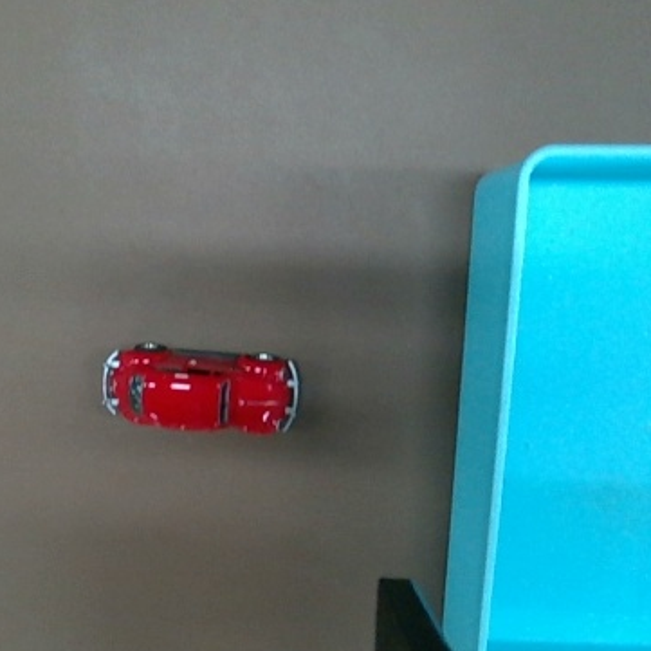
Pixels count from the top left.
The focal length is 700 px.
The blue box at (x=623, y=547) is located 38.4 centimeters from the end effector's fingertips.
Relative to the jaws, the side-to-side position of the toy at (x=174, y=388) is 1.5 centimeters left.
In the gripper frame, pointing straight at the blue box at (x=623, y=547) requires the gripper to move down.
